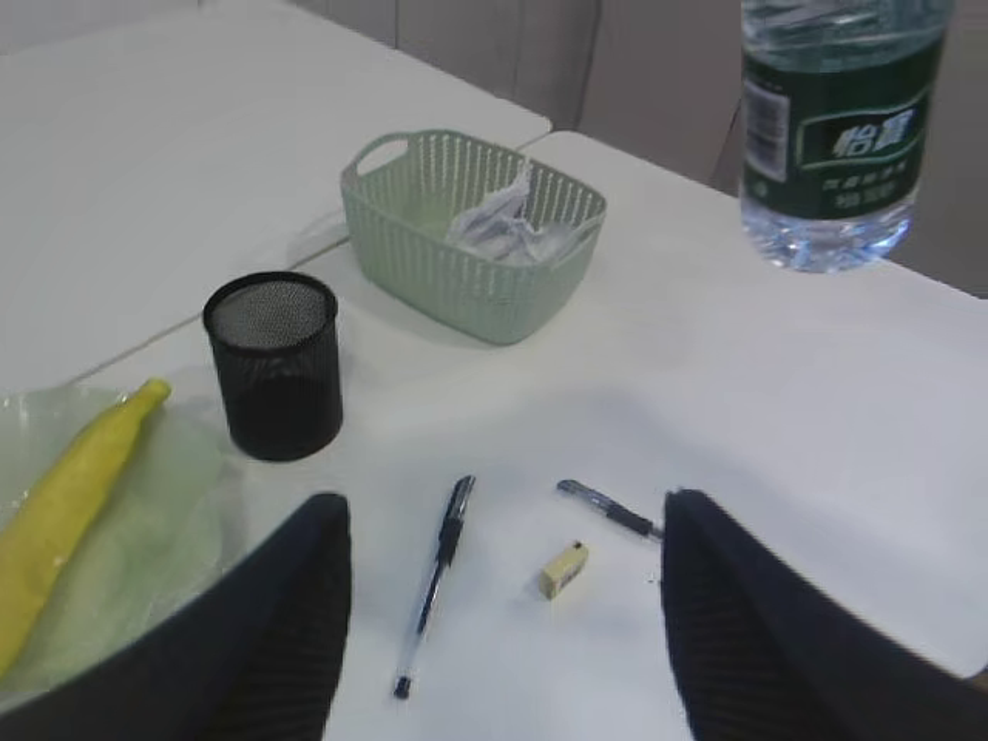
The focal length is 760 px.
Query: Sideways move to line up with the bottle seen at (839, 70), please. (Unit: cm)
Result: Right: 10.9 cm.
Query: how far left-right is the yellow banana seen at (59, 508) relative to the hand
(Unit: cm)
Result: Left: 25.1 cm.
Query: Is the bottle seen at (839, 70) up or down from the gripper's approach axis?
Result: Up.
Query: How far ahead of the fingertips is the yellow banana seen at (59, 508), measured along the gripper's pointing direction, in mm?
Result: Around 269 mm.
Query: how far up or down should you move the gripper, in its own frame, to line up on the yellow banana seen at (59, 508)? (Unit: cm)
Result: Down: 17.0 cm.
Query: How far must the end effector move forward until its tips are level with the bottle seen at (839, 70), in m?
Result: Around 0.167 m.
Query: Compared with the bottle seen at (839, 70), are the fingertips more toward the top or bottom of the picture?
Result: Bottom.
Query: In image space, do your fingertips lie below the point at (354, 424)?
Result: Yes.
